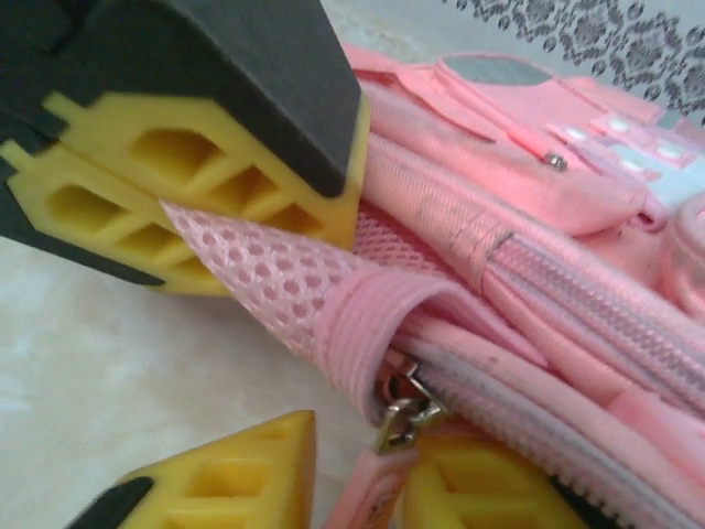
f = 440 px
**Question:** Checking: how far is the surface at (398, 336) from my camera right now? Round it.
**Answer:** 7 centimetres

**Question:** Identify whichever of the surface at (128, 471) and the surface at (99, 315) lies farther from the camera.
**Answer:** the surface at (99, 315)

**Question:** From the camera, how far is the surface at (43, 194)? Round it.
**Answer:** 7 centimetres

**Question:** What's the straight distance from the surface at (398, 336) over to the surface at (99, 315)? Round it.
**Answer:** 13 centimetres

